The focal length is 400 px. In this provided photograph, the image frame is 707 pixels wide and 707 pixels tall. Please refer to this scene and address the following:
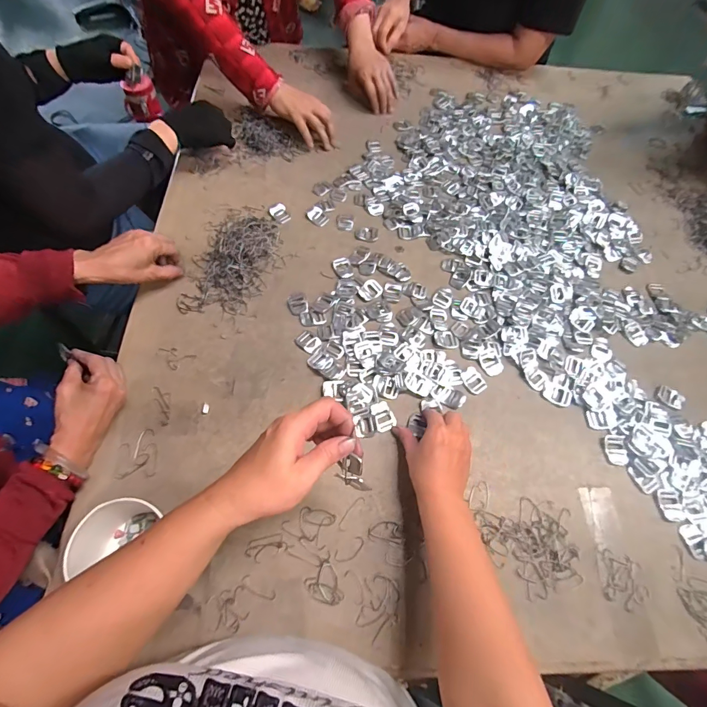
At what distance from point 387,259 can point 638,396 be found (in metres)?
0.428

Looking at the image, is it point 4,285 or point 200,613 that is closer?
point 200,613

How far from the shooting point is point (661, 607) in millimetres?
455

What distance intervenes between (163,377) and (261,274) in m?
0.215

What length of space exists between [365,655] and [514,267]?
0.586 meters

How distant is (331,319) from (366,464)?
0.720ft

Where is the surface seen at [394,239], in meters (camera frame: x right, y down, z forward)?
(0.071, -0.198, 0.688)

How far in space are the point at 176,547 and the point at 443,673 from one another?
242 millimetres

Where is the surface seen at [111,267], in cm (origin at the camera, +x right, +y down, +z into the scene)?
(-32.3, -11.5, 52.9)

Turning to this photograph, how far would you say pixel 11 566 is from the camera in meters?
0.397

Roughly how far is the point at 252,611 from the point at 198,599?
6.1 cm

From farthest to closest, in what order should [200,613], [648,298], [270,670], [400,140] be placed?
[400,140]
[648,298]
[200,613]
[270,670]

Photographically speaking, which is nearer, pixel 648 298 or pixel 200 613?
pixel 200 613

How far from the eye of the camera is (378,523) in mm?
476

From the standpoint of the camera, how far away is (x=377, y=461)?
1.673 ft

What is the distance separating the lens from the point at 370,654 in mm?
414

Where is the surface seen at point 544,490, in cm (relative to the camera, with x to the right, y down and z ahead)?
(24.6, 17.7, 51.1)

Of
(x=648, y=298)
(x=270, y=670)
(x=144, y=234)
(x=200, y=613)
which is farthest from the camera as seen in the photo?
(x=648, y=298)

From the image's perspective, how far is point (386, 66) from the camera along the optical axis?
0.813m

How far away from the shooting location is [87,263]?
1.706ft

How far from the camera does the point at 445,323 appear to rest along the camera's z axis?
0.615 metres

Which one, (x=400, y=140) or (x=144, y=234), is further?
(x=400, y=140)

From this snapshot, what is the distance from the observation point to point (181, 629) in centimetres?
41.2
